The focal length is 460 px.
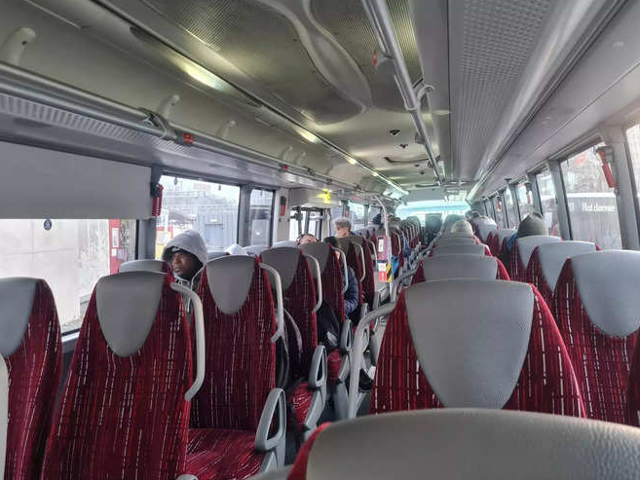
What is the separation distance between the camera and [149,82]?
3.77 m

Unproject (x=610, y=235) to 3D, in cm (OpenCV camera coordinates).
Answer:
(360, -6, 575)

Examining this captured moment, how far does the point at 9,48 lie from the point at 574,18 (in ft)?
10.3

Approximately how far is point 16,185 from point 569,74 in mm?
4353

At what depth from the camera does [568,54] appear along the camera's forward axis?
128 inches

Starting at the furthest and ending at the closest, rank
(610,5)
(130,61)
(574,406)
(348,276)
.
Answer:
(348,276) > (130,61) > (610,5) > (574,406)

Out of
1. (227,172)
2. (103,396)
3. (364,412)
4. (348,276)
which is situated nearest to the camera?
(103,396)

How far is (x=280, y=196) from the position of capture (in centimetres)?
930

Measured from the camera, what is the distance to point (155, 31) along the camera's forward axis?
3154mm

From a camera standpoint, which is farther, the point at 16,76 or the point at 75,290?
the point at 75,290

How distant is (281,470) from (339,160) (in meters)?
8.83

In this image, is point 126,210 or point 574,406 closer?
point 574,406

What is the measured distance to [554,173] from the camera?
784 centimetres

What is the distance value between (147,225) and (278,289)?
3.09 meters

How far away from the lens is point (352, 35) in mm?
3679

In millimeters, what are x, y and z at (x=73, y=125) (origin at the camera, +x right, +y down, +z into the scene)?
(-1657, -773, 3061)

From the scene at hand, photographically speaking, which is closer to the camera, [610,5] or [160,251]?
[610,5]

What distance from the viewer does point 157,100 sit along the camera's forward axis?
4036 mm

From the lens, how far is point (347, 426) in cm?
53

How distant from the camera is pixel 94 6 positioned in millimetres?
2665

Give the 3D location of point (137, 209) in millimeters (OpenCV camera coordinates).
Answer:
(-1992, -331, 4997)

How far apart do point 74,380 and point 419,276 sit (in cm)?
197

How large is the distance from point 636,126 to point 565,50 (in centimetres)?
233
